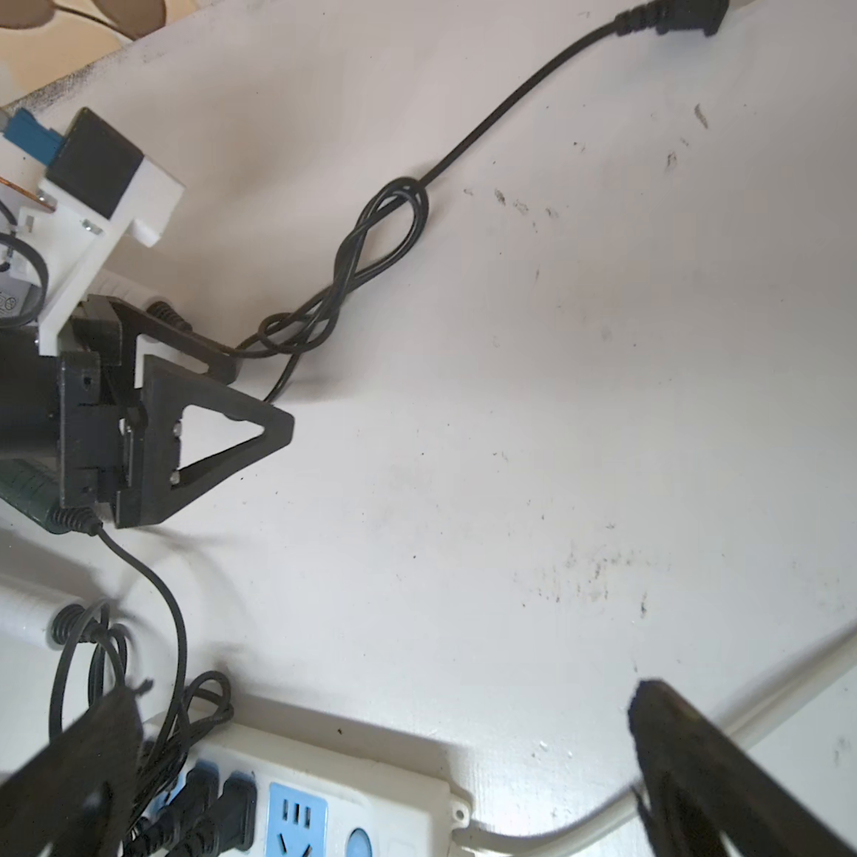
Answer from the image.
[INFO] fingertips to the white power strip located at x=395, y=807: 0.16 m
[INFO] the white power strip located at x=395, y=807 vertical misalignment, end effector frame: down 0.15 m
